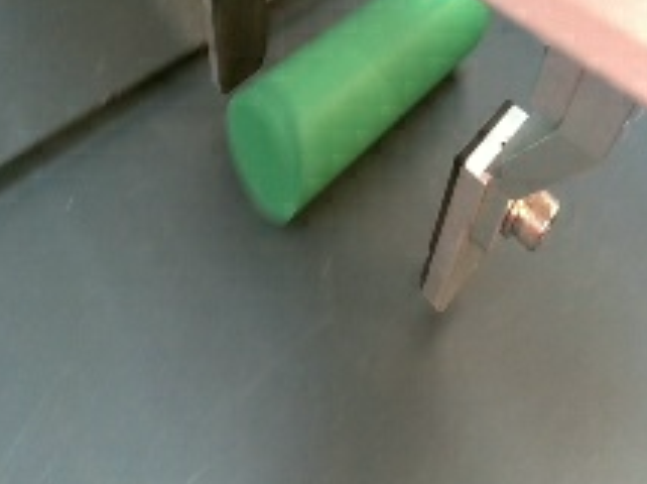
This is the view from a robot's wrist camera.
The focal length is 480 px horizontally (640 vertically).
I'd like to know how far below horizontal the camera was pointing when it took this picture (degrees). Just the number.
50

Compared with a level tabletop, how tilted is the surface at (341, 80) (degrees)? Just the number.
28

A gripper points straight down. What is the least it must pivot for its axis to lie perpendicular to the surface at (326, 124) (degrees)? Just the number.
51

